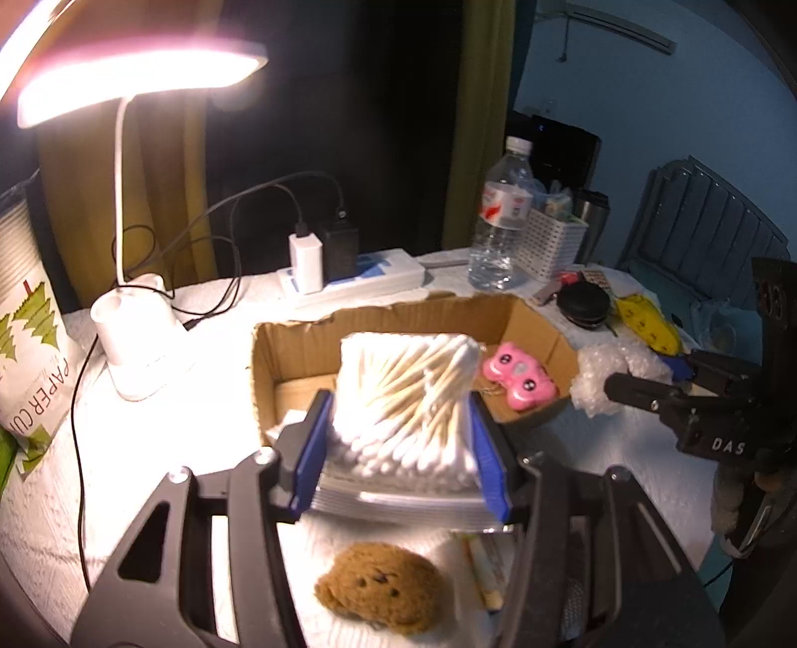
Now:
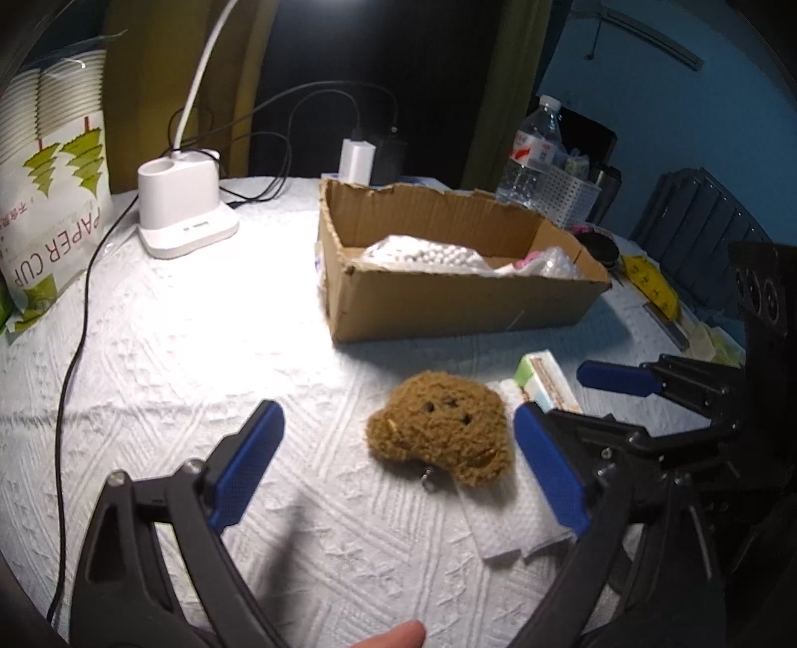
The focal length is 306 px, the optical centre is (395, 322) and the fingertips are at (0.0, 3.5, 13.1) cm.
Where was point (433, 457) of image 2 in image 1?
[367, 617]
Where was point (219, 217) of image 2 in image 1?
[175, 349]
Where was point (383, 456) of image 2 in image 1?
[330, 609]
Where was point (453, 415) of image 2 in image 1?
[381, 590]
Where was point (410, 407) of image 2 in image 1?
[344, 583]
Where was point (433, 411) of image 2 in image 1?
[364, 586]
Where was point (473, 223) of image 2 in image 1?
[434, 324]
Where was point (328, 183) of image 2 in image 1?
[260, 327]
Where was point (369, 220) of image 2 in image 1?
[315, 350]
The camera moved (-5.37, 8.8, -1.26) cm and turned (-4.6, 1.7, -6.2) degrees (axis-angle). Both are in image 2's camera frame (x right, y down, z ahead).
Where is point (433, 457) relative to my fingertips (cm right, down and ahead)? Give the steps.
Match in image 1: (367, 617)
Lens distortion: too large to triangulate
Depth by eye: about 13.3 cm
Right of the camera: about 1.8 cm
Down from the camera: about 6.4 cm
From the fingertips = (right, down, depth) - fingertips = (1.8, 6.4, 13.3) - (0.0, 3.5, 13.1) = (1.8, 2.9, 0.2) cm
Between the fingers? no
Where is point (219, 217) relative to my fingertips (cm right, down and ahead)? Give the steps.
Match in image 1: (175, 349)
Lens distortion: too large to triangulate
Depth by eye: about 26.2 cm
Right of the camera: about -17.9 cm
Down from the camera: about -10.7 cm
From the fingertips = (right, down, depth) - fingertips = (-17.9, -10.7, 26.2) - (0.0, 3.5, 13.1) = (-17.9, -14.2, 13.1) cm
Between the fingers? no
